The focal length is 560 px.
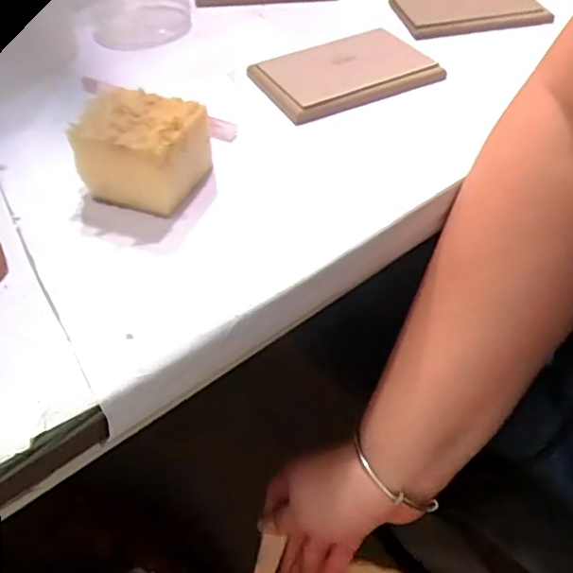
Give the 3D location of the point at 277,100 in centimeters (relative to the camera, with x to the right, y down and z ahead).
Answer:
(-0.6, -12.8, 38.5)

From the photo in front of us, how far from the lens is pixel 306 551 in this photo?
42.4 cm

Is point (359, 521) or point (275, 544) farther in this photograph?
point (275, 544)

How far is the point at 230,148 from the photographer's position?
378mm

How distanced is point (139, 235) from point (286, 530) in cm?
25.6

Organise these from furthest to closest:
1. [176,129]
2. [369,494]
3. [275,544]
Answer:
1. [275,544]
2. [369,494]
3. [176,129]

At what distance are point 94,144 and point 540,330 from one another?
0.872 ft

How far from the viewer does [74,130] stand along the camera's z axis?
0.301 metres

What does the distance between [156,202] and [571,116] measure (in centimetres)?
22.0

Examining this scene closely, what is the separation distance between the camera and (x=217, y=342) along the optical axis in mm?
265

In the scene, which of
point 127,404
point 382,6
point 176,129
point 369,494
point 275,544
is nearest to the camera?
point 127,404

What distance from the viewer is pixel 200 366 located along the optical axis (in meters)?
0.267

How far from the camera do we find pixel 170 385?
259 mm

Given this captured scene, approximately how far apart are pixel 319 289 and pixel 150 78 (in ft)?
1.086

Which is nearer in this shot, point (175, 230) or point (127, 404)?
point (127, 404)

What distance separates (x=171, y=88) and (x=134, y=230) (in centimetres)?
28.1

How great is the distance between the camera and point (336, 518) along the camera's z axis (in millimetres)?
364

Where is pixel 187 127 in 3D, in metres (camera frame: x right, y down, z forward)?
(-0.054, -0.087, 0.305)

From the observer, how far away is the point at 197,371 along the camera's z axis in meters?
0.267

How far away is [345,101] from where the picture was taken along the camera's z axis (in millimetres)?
385

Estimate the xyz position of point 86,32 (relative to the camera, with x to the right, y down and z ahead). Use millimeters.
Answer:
(-166, -211, 466)

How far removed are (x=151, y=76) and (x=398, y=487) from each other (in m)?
0.408
